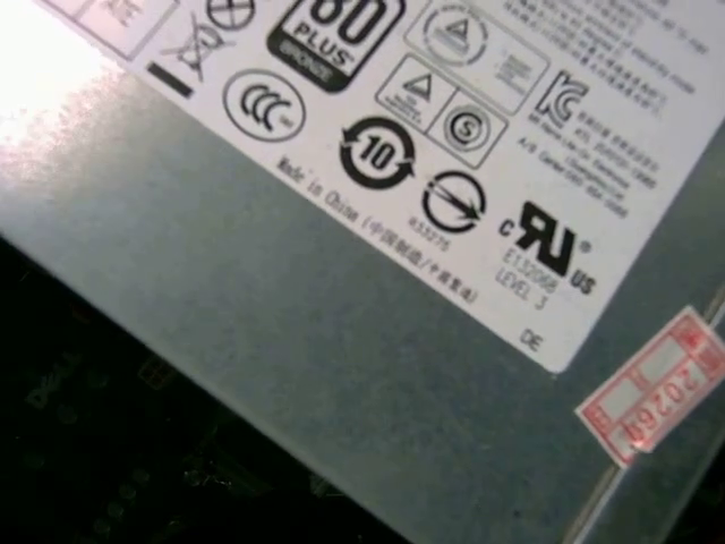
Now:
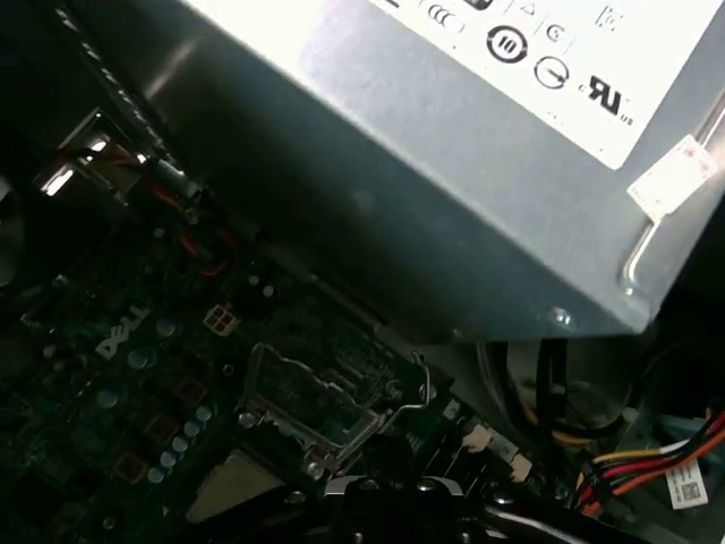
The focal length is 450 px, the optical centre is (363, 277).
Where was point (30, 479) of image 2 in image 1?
out of view
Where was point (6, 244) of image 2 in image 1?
out of view
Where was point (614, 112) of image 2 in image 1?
[561, 270]
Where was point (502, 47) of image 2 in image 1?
[369, 157]
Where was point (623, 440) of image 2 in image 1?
hidden
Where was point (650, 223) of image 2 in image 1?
[613, 469]
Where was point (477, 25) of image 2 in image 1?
[327, 120]
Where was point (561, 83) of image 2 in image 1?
[470, 220]
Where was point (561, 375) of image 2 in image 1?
hidden
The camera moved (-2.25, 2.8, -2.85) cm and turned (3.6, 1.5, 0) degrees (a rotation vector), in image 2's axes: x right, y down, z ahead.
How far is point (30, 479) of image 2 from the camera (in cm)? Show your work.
In image 1: out of view, so can't triangulate
Estimated depth ≈ 17.9 cm
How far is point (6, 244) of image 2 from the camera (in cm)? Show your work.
In image 1: out of view, so can't triangulate
Estimated depth ≈ 13.3 cm
